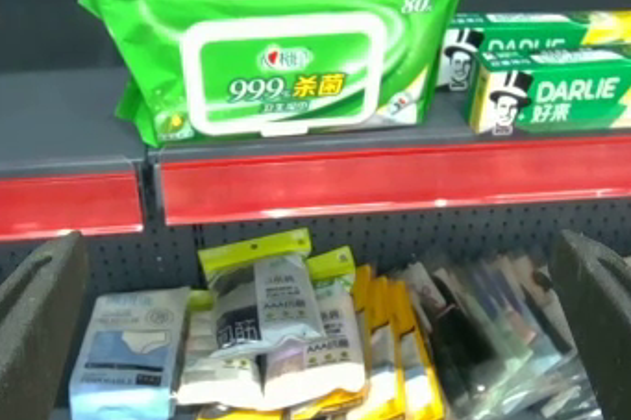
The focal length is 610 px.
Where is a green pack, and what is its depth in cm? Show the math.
Position in the image: (278, 36)
Endpoints: (122, 50), (443, 32)
Span in the image = √((443 - 122)² + (50 - 32)²) = 322 px
True span ≈ 18.0 cm
Distance from the camera = focal length × true span / span in the image = 610 × 18.0 / 322 = 34.1 cm
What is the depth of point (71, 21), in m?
0.542
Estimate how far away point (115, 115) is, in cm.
42.0
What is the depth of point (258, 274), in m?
0.755
